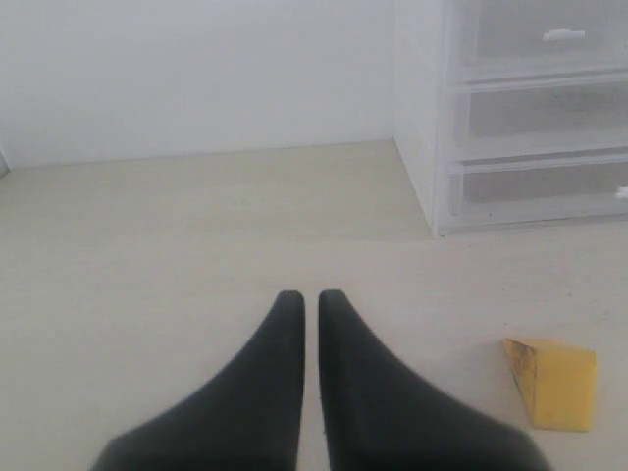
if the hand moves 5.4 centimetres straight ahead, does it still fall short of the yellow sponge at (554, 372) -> Yep.
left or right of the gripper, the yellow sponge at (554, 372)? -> right
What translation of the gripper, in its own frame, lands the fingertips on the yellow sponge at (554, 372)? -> Right: 13.9 centimetres, down: 11.3 centimetres and forward: 13.2 centimetres.
